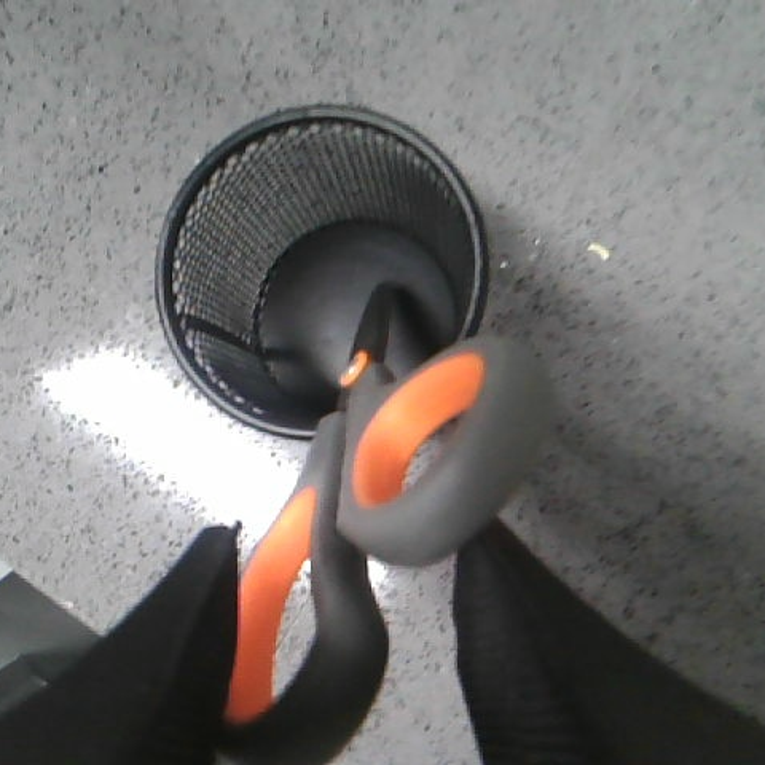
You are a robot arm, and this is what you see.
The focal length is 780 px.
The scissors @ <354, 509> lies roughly 2.2 cm from the fingertips.
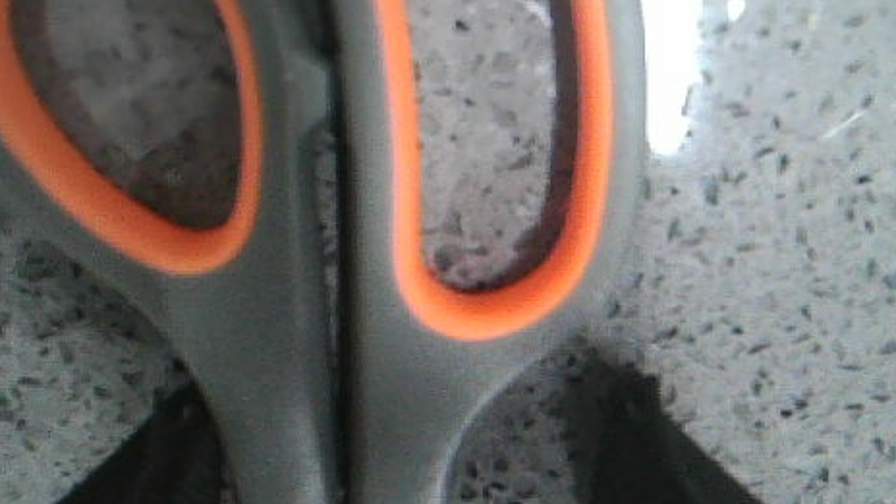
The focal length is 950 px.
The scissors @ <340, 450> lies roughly 1.0 cm from the fingertips.
